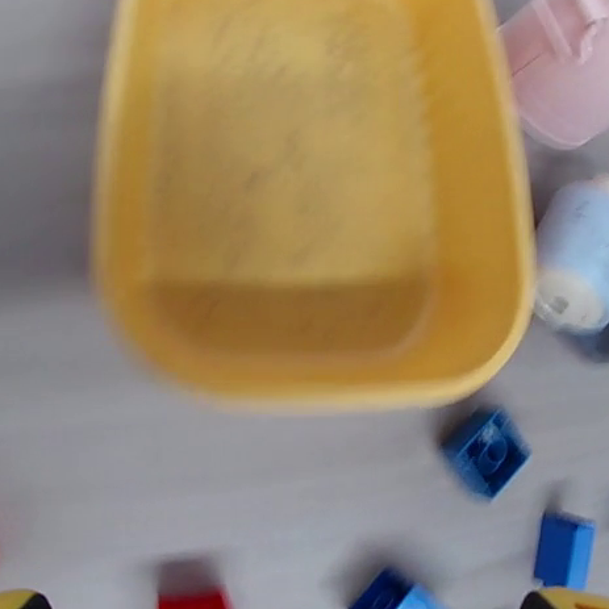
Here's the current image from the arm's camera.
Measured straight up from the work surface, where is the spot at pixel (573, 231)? roughly 0.048 metres
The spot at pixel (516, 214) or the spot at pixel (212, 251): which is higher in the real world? the spot at pixel (516, 214)
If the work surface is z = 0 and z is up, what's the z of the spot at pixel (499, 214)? roughly 0.055 metres
